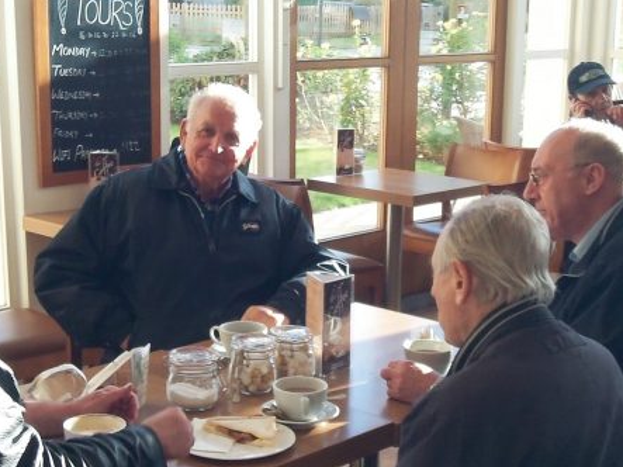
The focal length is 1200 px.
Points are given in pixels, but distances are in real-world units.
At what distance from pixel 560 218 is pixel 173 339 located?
3.52 ft

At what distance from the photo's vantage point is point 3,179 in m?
4.42

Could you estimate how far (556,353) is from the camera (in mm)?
1712

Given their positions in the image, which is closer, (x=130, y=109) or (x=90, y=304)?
(x=90, y=304)

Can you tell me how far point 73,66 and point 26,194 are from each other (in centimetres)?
50

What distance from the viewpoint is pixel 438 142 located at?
247 inches

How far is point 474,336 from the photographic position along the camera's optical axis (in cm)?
180

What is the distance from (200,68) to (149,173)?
6.16ft

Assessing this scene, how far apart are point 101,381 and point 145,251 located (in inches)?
36.8

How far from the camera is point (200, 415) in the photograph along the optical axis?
7.34ft

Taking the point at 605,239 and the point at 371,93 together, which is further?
the point at 371,93

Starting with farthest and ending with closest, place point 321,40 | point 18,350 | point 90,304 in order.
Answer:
point 321,40 > point 18,350 > point 90,304

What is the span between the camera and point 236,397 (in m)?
2.31

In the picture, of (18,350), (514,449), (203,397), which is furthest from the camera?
(18,350)

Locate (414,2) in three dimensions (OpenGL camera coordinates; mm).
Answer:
(503, 1130, -5909)

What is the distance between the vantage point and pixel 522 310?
178 cm

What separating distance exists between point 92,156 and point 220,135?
58.6 inches

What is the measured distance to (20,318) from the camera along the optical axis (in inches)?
166

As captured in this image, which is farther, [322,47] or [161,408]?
[322,47]

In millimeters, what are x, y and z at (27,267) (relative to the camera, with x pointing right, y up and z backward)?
(-1051, -128, -4464)

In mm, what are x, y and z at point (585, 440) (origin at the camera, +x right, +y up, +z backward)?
(384, -290, -1661)

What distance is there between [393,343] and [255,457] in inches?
30.3

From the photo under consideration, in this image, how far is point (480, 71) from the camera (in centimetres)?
647
